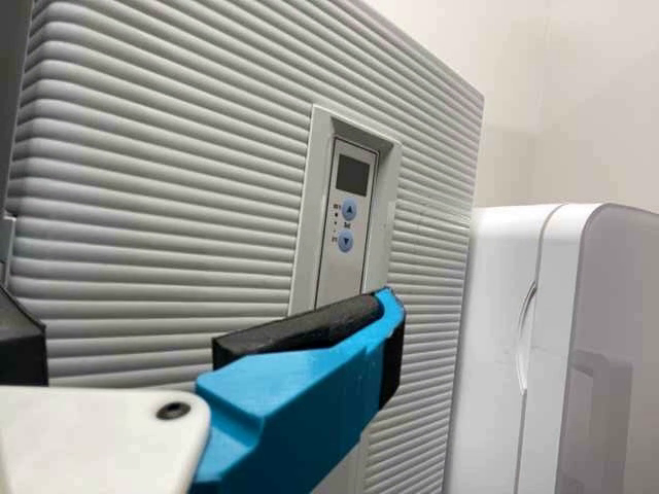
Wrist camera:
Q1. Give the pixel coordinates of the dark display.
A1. column 352, row 175

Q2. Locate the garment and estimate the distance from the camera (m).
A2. I don't see the garment anywhere in the frame.

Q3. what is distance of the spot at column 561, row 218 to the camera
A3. 0.313 m

